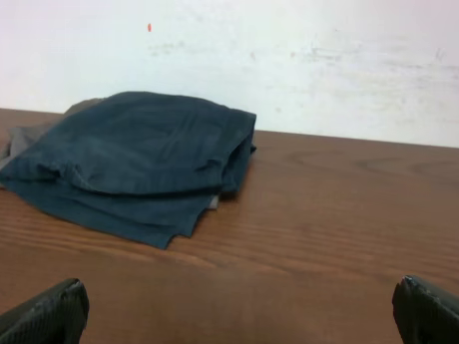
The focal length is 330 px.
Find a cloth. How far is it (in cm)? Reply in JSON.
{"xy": [127, 169], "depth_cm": 36.4}
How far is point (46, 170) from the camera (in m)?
0.350
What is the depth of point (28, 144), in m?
0.423
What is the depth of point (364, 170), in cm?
49.9
